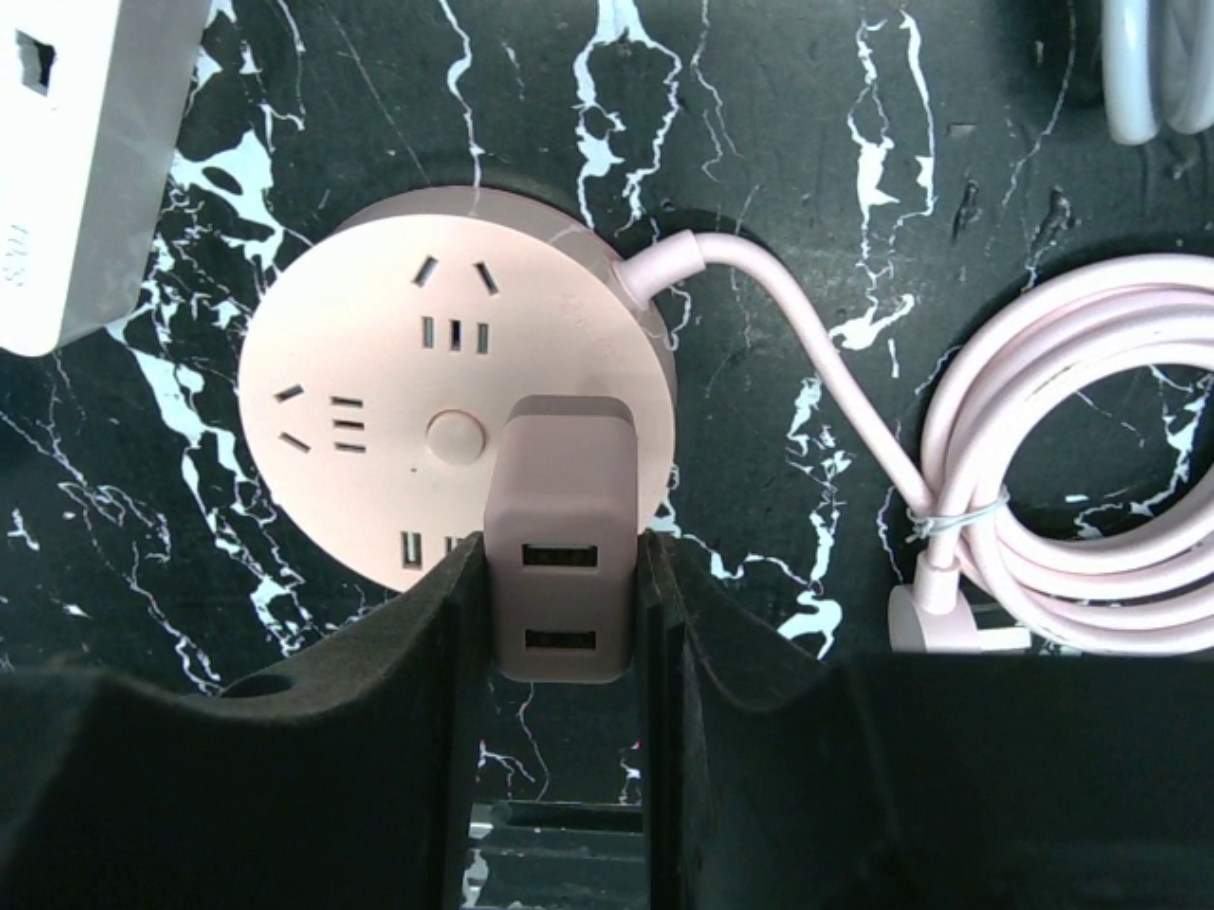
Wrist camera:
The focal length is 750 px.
Q: Is it untrue that the plug located at <562, 491> is not left of the white power strip located at <95, 71>?
A: no
Q: Suppose the robot is aiming for the plug located at <562, 491> but is positioned above the white power strip located at <95, 71> by mistake. To fix this, should it move right or left?
A: right
Q: If the items were listed from top to bottom as they appear in the image, would the pink round socket hub located at <458, 302> come before the white power strip located at <95, 71>?
A: no
